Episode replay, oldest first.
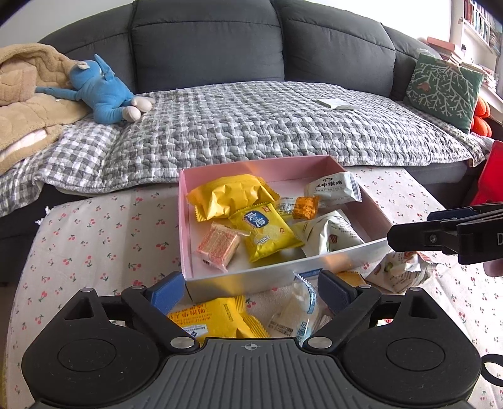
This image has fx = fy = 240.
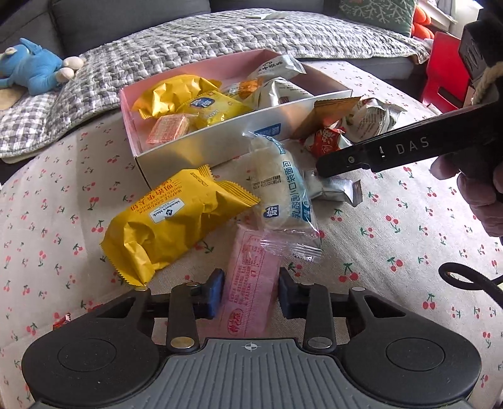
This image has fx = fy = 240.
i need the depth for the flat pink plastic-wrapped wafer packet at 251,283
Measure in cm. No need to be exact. 13
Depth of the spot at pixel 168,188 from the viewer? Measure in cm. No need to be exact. 16
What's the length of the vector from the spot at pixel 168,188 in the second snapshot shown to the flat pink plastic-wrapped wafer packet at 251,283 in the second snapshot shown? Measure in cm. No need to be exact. 9
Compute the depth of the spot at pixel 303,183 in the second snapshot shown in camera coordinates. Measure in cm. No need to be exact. 19
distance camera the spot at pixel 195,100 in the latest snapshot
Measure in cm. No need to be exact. 26
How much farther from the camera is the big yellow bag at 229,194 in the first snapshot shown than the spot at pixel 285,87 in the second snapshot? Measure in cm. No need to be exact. 8
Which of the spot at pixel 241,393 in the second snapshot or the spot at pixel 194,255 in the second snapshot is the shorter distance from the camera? spot at pixel 241,393 in the second snapshot
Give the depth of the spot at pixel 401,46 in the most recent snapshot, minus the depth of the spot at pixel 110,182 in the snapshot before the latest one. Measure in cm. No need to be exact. 15
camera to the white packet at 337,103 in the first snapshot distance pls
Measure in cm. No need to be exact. 53
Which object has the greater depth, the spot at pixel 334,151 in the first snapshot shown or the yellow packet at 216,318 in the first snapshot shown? spot at pixel 334,151 in the first snapshot shown
